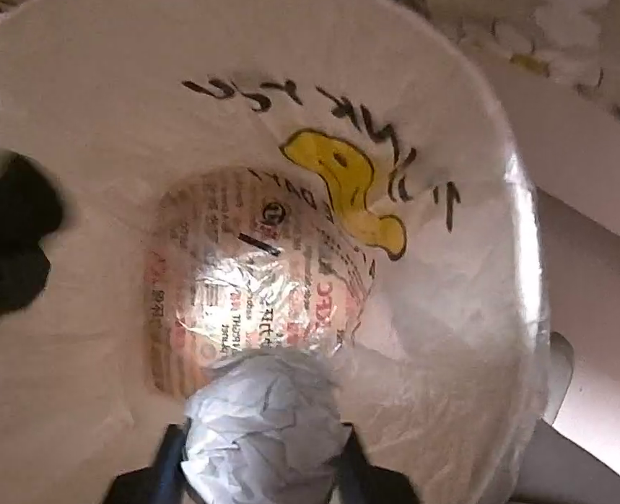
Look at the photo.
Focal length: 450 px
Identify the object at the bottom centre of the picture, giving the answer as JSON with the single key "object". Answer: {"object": "crumpled white paper ball"}
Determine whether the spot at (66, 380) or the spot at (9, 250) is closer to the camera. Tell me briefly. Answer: The spot at (9, 250).
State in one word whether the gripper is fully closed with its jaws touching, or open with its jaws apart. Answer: Open
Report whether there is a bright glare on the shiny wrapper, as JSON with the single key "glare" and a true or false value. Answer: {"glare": true}
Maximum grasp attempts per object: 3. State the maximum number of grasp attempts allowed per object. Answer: The maximum is 3 grasp attempts per object.
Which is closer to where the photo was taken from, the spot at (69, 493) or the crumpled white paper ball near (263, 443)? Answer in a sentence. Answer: I'd say the crumpled white paper ball near (263, 443).
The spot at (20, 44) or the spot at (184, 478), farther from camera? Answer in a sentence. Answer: It would be the spot at (20, 44).
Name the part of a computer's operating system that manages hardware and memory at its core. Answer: The kernel
